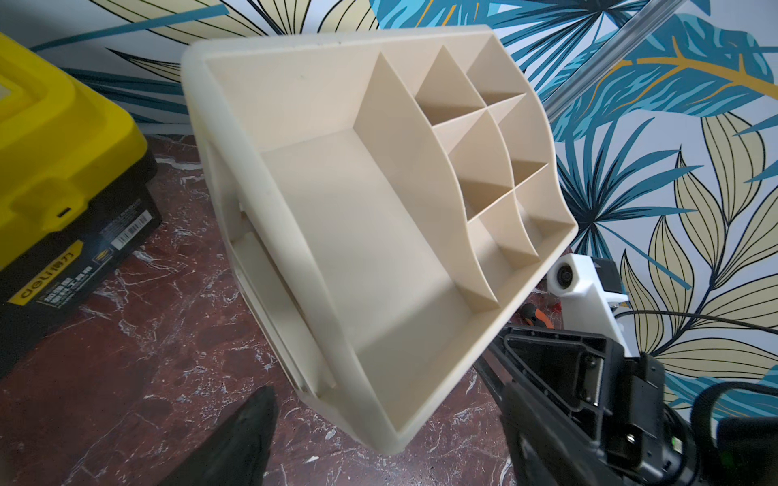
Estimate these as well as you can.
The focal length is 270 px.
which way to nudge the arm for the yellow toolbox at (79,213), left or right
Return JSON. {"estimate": "left"}
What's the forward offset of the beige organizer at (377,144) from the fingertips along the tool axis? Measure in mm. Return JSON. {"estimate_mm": 123}
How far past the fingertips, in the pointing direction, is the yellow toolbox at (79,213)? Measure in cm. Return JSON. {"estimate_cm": 11.4}
